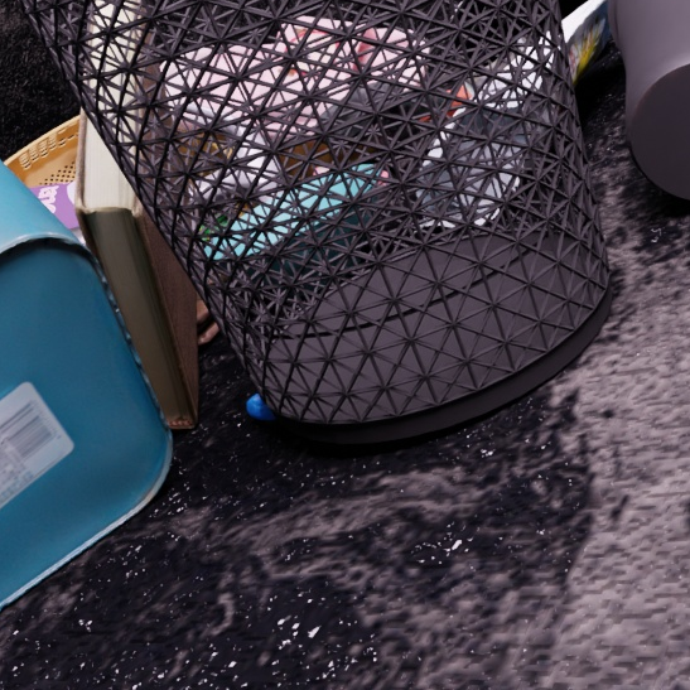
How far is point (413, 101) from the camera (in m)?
0.724
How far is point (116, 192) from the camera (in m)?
0.894
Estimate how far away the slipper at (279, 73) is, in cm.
86.8
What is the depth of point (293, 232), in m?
0.693
